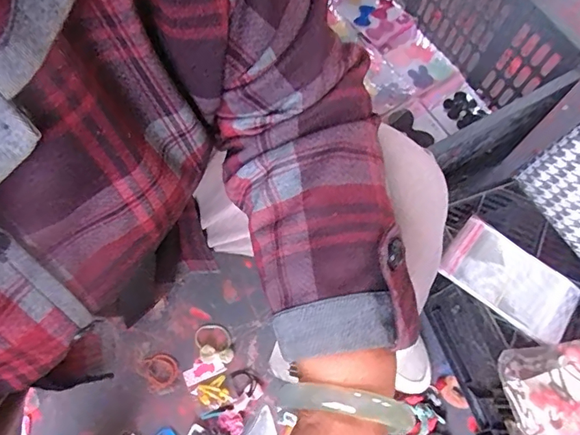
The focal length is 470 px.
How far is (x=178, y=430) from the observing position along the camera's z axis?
715 mm

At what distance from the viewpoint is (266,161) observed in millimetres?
294

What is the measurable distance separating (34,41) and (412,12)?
3.080 ft

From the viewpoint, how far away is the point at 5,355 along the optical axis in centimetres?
24.0

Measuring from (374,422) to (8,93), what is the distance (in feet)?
0.735

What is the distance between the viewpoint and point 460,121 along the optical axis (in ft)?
2.878

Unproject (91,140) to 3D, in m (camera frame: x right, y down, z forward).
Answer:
(-0.093, -0.036, 0.214)

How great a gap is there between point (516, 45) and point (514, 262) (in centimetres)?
36.6

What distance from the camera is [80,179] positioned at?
0.728 ft

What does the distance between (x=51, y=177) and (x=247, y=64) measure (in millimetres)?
117

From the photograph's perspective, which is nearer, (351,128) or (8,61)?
(8,61)

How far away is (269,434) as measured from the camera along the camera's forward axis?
0.283 metres

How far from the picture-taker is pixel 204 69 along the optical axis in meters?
0.246

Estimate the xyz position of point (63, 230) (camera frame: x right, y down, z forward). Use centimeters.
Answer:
(-12.2, 0.7, 24.5)

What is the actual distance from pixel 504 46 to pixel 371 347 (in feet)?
2.399

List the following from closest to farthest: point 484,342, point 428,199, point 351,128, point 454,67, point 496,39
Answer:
1. point 351,128
2. point 428,199
3. point 484,342
4. point 496,39
5. point 454,67

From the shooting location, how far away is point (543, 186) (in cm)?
63.2

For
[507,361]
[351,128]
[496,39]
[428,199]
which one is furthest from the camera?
[496,39]

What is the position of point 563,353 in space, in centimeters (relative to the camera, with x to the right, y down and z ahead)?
(31.8, 15.9, 57.0)

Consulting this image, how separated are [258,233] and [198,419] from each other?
52.8cm

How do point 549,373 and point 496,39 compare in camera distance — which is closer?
point 549,373

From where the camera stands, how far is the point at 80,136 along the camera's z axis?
208 millimetres
